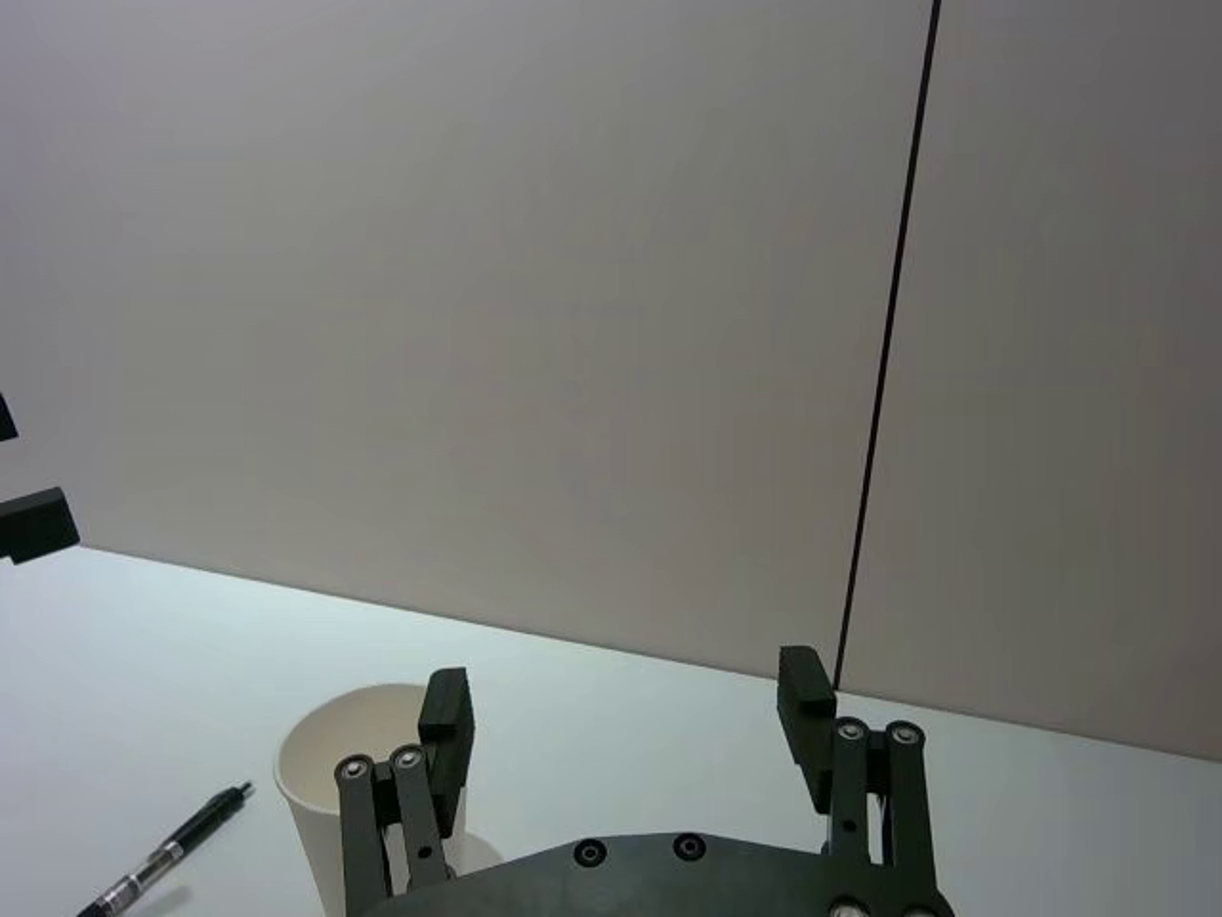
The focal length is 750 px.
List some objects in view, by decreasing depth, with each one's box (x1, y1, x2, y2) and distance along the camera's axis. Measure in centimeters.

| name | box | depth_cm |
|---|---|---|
| black pen | [78, 781, 252, 917] | 44.1 |
| white cup | [273, 684, 466, 917] | 37.6 |

